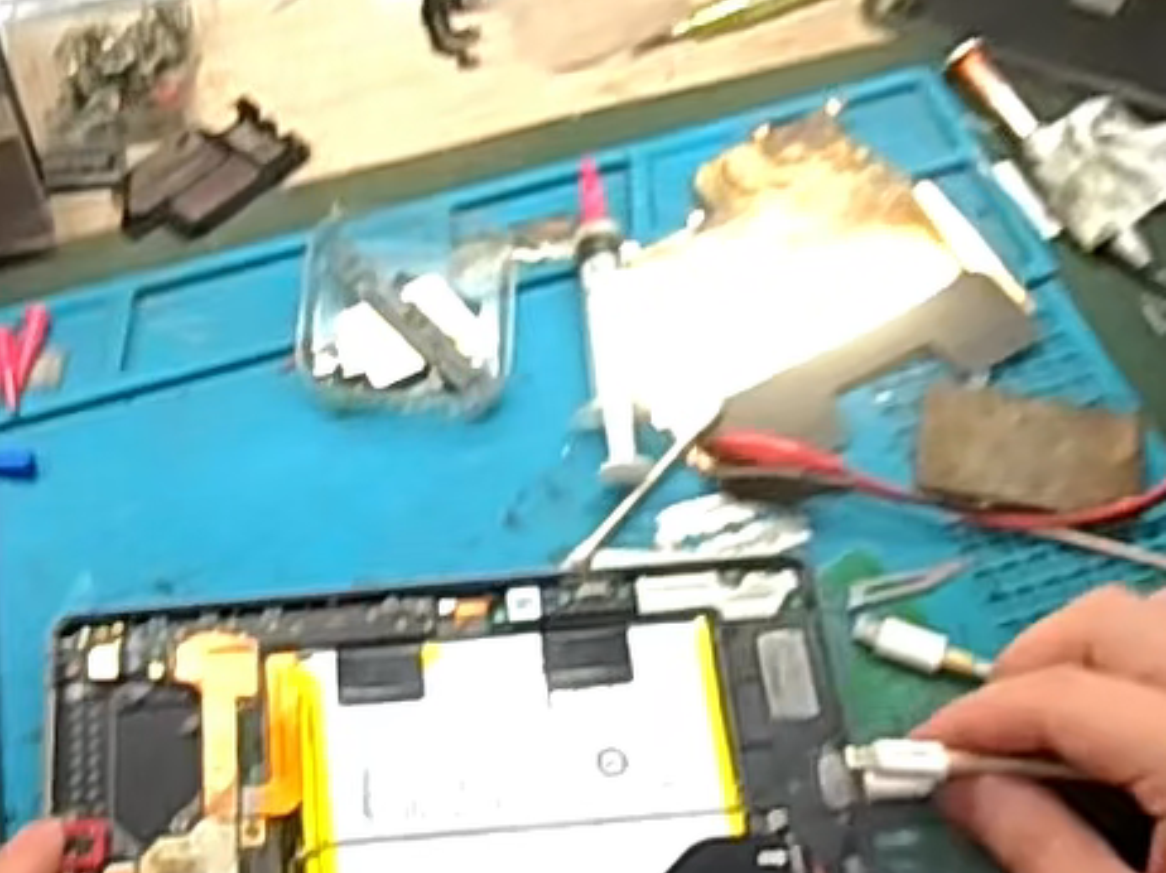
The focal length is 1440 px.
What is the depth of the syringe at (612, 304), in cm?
42.8
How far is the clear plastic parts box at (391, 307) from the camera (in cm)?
43.7
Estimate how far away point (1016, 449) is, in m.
0.41
